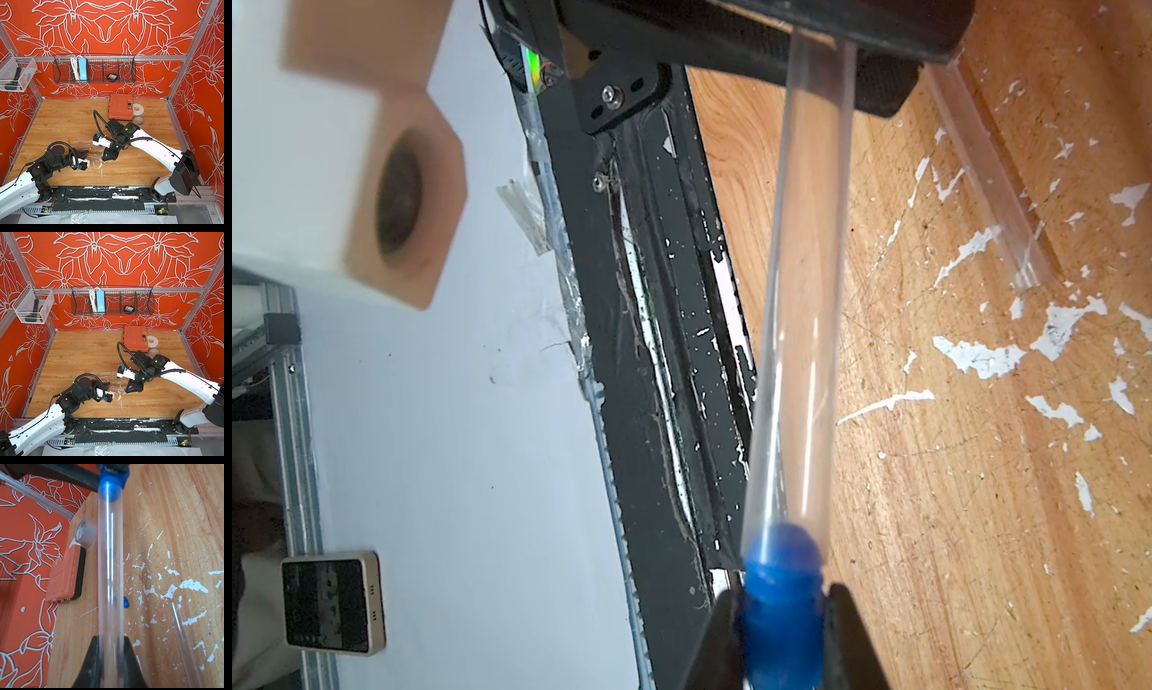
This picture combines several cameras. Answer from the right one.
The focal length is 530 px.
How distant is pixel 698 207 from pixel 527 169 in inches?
6.06

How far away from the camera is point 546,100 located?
0.39 m

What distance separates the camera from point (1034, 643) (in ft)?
0.69

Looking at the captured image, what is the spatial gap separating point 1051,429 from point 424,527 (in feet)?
1.53

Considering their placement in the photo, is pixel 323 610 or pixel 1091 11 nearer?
pixel 1091 11

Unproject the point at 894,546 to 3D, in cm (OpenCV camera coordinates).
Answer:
(9.9, 9.1, 24.7)

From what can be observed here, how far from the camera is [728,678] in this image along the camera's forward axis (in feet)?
0.25

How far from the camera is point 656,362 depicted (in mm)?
333

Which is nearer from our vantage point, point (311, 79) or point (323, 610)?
point (311, 79)

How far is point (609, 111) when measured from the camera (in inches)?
13.63

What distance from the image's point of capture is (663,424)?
1.088 feet

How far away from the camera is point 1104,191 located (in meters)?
0.19

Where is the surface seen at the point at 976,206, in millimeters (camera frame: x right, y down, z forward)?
(129, -59, 219)

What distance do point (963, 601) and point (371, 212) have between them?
257 mm

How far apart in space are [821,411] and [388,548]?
524 millimetres

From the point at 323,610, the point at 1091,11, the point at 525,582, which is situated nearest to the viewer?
the point at 1091,11

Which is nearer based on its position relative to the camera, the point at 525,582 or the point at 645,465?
the point at 645,465

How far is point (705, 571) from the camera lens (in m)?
0.32

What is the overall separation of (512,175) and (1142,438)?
41.0 cm

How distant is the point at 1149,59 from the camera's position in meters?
0.18

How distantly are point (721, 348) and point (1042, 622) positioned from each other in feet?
0.64

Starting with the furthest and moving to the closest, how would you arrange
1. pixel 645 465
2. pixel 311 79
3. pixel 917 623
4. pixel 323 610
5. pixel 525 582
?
pixel 323 610
pixel 525 582
pixel 645 465
pixel 917 623
pixel 311 79

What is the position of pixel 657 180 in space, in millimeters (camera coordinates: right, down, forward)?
(-19, -96, 331)
